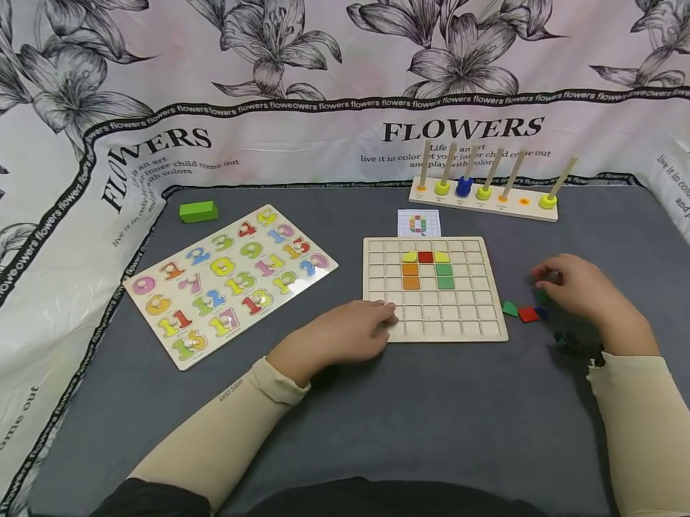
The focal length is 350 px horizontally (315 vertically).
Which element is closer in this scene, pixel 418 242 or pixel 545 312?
pixel 545 312

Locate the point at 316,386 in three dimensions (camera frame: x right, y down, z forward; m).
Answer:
(-0.039, 0.203, 0.502)

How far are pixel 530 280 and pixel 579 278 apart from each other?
97 mm

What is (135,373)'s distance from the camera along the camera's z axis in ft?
1.751

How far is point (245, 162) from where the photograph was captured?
2.348ft

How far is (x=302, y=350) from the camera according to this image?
40.9cm

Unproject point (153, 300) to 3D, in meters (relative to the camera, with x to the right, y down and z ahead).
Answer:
(-0.316, 0.076, 0.604)

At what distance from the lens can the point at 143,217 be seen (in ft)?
2.146

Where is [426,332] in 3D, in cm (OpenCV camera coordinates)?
(12.7, 12.8, 53.6)

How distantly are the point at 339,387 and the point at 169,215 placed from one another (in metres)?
0.514

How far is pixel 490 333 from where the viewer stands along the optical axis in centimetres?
52.5

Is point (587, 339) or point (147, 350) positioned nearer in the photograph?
point (587, 339)

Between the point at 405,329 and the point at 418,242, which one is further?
the point at 418,242

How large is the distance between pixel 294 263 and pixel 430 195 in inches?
12.28

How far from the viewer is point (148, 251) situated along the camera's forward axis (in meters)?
0.680

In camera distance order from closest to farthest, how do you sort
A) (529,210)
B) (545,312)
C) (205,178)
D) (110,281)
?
(545,312), (110,281), (529,210), (205,178)

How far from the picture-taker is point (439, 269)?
0.599 meters

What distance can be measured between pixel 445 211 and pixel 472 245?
3.89 inches

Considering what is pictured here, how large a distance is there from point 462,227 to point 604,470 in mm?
445

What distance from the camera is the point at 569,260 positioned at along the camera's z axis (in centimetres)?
49.5

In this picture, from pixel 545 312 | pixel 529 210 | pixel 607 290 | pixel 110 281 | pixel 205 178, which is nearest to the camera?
pixel 607 290

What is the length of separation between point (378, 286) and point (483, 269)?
187mm

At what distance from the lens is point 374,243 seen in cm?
64.6
